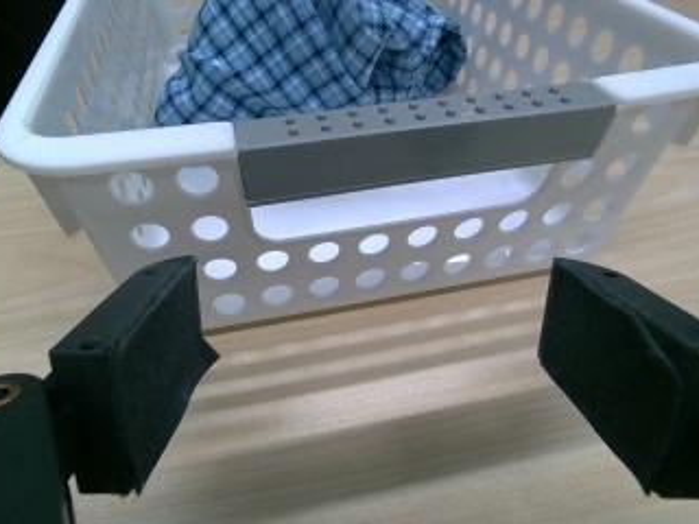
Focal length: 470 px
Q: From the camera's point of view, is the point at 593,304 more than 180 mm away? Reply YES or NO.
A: NO
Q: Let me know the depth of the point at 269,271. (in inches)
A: It's roughly 5.0 in from the lens.
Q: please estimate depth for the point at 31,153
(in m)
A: Roughly 0.084 m from the viewpoint.
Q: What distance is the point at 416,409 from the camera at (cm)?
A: The camera is 13.0 cm from the point at 416,409.
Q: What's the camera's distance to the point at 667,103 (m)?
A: It's 0.115 m away.
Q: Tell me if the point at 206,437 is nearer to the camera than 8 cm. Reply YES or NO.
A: NO
